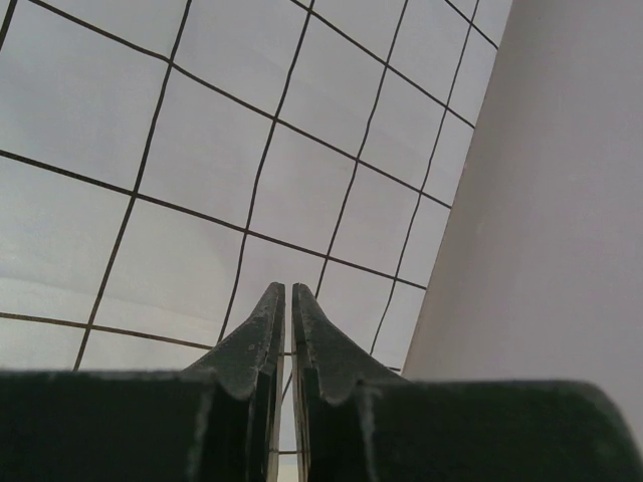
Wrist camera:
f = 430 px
> Not the pixel distance, the real one: how far is the point at (67, 220) from the point at (101, 103)?
1. 10 cm
2. 7 cm
2
> Not the pixel distance, the real one: how far is the point at (159, 331) from the point at (297, 177)?
1. 26 cm
2. 14 cm
3. 48 cm
2
> Not the pixel distance, the real one: how far is the point at (414, 21) from the point at (248, 292)?
1. 26 cm
2. 15 cm
1
